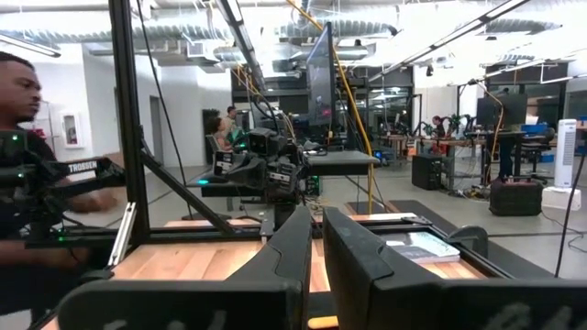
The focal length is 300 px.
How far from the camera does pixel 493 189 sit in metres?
3.459

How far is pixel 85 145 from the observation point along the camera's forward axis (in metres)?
4.618

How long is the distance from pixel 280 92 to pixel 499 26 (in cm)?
347.3

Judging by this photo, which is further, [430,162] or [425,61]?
[425,61]

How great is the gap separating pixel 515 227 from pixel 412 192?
1.540m

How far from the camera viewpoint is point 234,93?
212.66 inches

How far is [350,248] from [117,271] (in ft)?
2.191

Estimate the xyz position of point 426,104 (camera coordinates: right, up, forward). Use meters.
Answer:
(2.535, 1.170, 5.515)

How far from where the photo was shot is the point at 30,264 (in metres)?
0.752

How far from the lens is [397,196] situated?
4283 mm

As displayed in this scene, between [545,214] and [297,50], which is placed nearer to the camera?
[545,214]

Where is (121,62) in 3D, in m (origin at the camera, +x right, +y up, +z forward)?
(-0.388, 0.239, 0.675)

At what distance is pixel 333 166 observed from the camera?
47.49 inches

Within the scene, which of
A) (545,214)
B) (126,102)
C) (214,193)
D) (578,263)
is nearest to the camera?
(126,102)

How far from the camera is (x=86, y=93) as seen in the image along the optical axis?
178.90 inches

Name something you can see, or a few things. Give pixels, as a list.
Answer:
- frame label [94,167]

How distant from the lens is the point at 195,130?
5.379 m

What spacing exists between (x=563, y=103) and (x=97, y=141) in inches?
305.09
